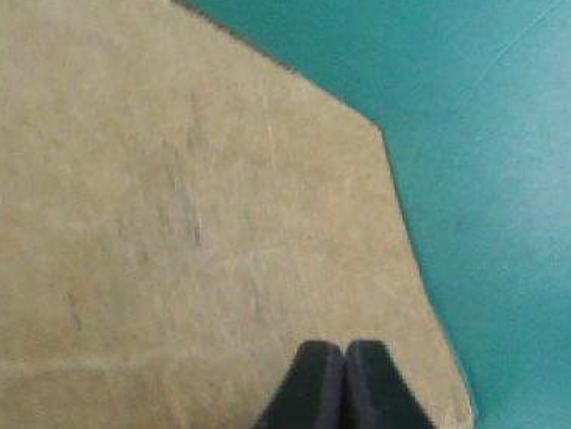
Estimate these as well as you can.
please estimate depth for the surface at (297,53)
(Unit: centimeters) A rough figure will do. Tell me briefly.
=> From the lens, the surface at (297,53) is about 27 cm away.
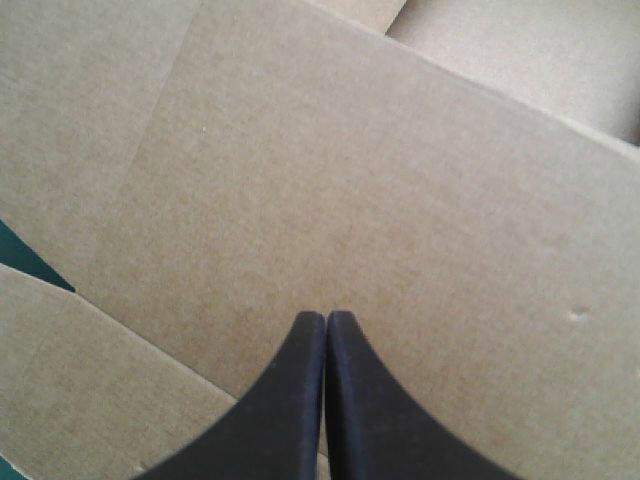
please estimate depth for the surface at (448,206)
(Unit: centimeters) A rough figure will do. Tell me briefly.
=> From the lens, the surface at (448,206) is about 22 cm away.
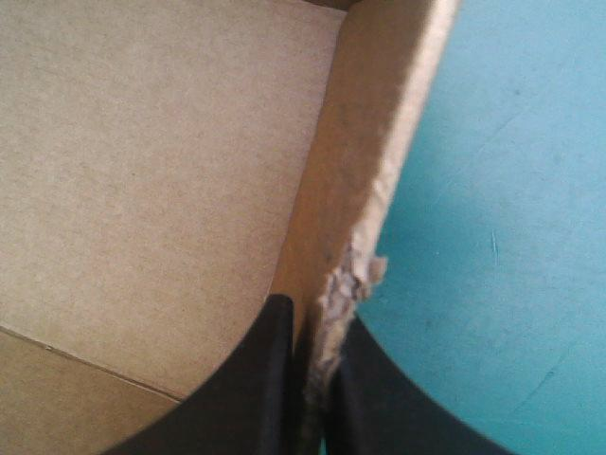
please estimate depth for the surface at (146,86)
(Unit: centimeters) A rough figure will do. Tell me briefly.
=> From the lens, the surface at (146,86) is about 19 cm away.
